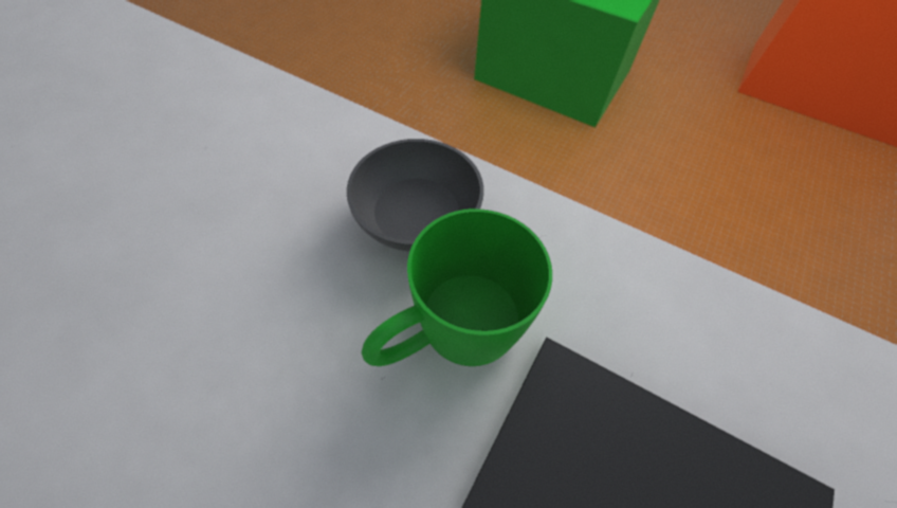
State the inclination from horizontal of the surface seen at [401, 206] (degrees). 0
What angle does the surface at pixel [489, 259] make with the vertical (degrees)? 7
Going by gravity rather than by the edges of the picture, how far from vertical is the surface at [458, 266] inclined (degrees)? 8
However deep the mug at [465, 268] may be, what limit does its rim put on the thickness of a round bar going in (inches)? 3
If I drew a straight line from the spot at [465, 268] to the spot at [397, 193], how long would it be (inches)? 4
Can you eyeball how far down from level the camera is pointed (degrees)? 58
